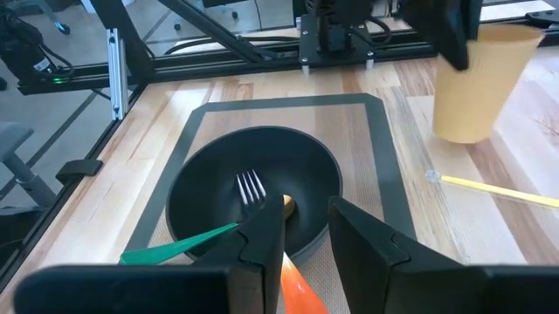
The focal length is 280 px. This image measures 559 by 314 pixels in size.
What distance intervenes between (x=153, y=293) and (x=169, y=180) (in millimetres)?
348

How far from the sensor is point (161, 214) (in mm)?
326

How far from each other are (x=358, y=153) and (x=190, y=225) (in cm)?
20.9

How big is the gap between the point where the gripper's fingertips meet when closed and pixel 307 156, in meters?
0.17

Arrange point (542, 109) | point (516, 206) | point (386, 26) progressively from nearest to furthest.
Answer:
point (516, 206) → point (542, 109) → point (386, 26)

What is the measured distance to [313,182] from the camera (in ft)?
0.92

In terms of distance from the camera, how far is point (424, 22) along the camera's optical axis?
0.25m

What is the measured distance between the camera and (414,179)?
30.8 cm

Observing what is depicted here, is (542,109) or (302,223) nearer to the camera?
(302,223)

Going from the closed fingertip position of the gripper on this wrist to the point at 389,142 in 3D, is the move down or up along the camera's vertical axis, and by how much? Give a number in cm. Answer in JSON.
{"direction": "up", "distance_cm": 3.8}

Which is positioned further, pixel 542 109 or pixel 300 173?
pixel 542 109

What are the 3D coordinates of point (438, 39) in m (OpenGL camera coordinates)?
(0.144, 0.107, -0.253)

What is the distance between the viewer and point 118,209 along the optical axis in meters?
0.34

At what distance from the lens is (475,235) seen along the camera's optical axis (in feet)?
0.84

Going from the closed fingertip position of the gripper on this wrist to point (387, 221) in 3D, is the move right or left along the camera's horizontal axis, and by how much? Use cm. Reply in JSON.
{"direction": "right", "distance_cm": 9.6}

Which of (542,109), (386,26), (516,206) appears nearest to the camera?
(516,206)

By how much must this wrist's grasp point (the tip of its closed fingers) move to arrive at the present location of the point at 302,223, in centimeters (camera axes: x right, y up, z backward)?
(1.2, -4.7, -17.3)

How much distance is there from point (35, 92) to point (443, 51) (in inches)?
28.25

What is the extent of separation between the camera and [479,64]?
0.823 ft

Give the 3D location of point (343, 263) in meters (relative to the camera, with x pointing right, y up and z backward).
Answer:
(0.020, -0.033, -0.087)

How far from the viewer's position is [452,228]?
0.26 m

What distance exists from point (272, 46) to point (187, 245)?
431mm

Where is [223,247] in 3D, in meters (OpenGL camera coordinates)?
(-0.013, -0.021, -0.065)

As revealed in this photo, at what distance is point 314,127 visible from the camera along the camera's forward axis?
15.36 inches

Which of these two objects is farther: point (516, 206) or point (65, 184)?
point (65, 184)

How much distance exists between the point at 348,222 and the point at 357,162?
0.866 feet

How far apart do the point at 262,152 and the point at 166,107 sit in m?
0.26
